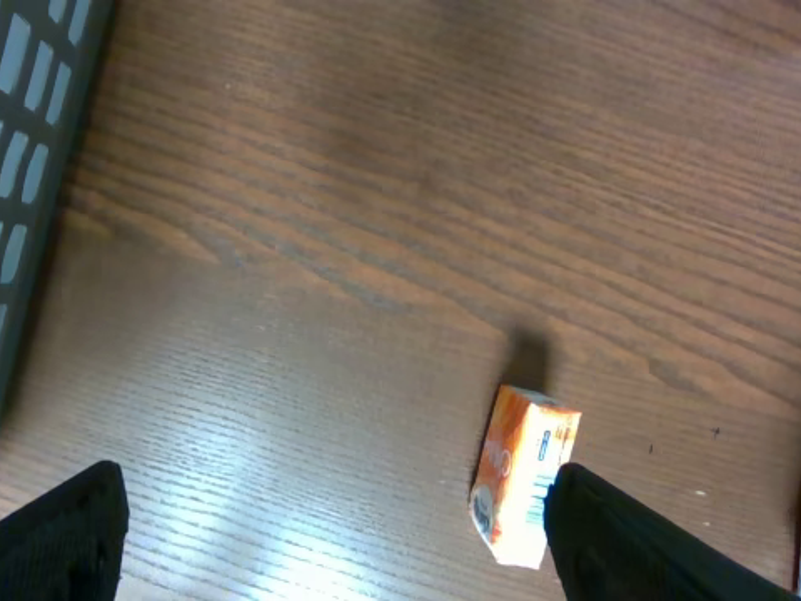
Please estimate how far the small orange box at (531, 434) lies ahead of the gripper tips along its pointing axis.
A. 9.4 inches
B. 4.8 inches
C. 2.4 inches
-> B. 4.8 inches
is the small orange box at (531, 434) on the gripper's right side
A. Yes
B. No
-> A. Yes
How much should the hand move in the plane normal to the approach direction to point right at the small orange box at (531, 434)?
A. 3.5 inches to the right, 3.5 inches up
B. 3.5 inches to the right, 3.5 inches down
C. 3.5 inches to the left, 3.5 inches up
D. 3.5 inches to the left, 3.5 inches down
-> B. 3.5 inches to the right, 3.5 inches down
